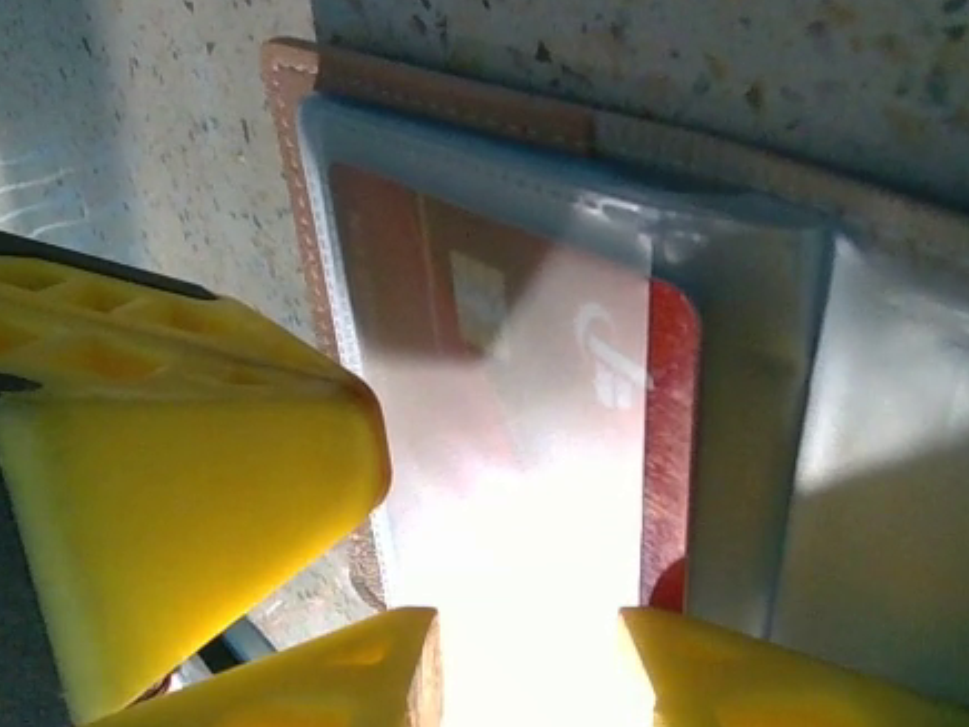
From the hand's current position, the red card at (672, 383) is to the right.
